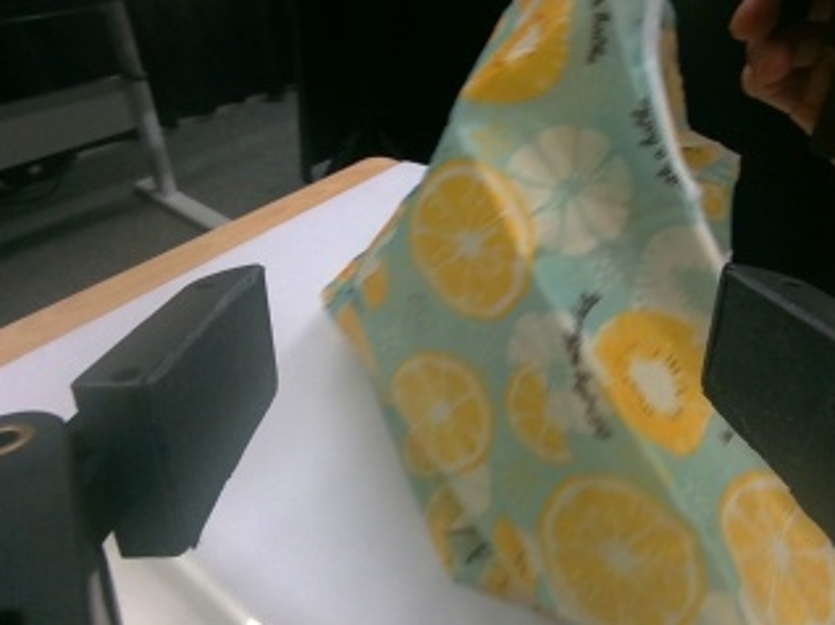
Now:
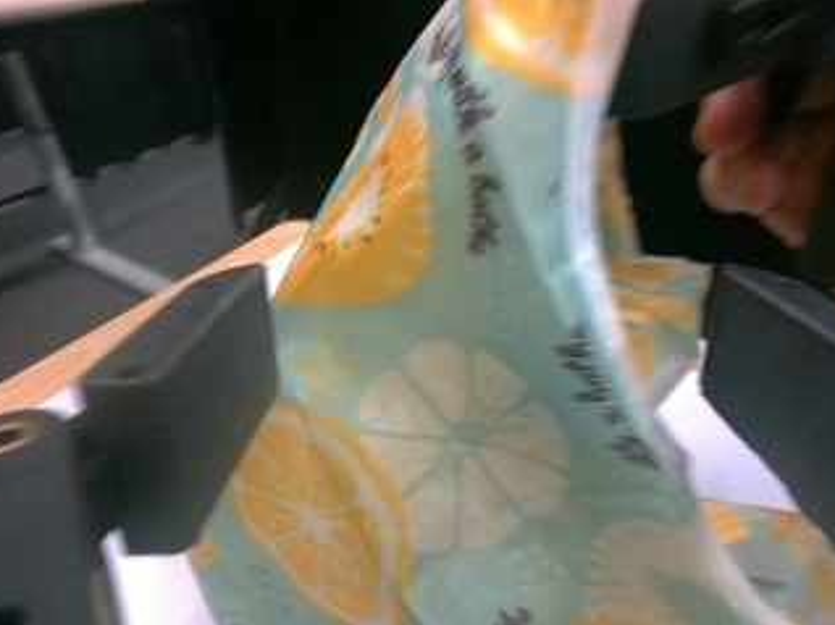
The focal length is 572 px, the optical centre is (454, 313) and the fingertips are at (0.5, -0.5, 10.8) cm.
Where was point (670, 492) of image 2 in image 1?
[689, 207]
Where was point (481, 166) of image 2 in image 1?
[600, 7]
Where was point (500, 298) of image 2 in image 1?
[601, 87]
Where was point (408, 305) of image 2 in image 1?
[546, 101]
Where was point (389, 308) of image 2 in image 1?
[535, 103]
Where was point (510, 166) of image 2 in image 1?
[617, 6]
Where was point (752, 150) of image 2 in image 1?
[772, 40]
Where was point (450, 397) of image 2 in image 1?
[562, 162]
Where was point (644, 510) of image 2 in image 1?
[674, 219]
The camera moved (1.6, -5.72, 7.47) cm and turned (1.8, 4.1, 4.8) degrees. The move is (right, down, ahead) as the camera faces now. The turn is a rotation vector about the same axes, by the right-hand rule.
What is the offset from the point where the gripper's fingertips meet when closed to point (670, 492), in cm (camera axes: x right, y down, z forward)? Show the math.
Match in image 1: (689, 207)
Lens distortion: small
Without the rotation = (689, 207) rotated by (-1.8, -4.1, -4.8) degrees = (633, 211)
Shift in y = 211 - 492 = -281 px
Pixels from centre = 211 - 313 = -102 px
Depth = (focal length * move down - pixels from centre * move ahead) / shift = (572 * (-5.72) - (-102) * 7.47) / (-281) = (-3271.84 - (-761.94)) / (-281) = -2509.9 / (-281) = 8.9 cm
Right of the camera = (x - centre x) * depth / focal length = (670 - 454) * 8.9 / 572 = 3.4 cm
Down from the camera = (y - centre y) * depth / focal length = (492 - 313) * 8.9 / 572 = 2.8 cm
Offset = (right, down, depth) - fingertips = (3.4, 2.8, 8.9) - (0.5, -0.5, 10.8) = (2.9, 3.3, -1.9) cm
Would closing now pinch that exact spot? no
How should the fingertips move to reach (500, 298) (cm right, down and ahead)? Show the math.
Match in image 1: (601, 87)
Lens distortion: small
Without the rotation = (601, 87) rotated by (-1.8, -4.1, -4.8) degrees = (539, 101)
Shift in y = 101 - 298 = -197 px
Pixels from centre = 101 - 313 = -212 px
Depth = (focal length * move down - pixels from centre * move ahead) / shift = (572 * (-5.72) - (-212) * 7.47) / (-197) = (-3271.84 - (-1583.64)) / (-197) = -1688.2 / (-197) = 8.6 cm
Right of the camera = (x - centre x) * depth / focal length = (500 - 454) * 8.6 / 572 = 0.7 cm
Down from the camera = (y - centre y) * depth / focal length = (298 - 313) * 8.6 / 572 = -0.2 cm
Offset = (right, down, depth) - fingertips = (0.7, -0.2, 8.6) - (0.5, -0.5, 10.8) = (0.2, 0.3, -2.2) cm
Would closing now pinch that exact spot? yes
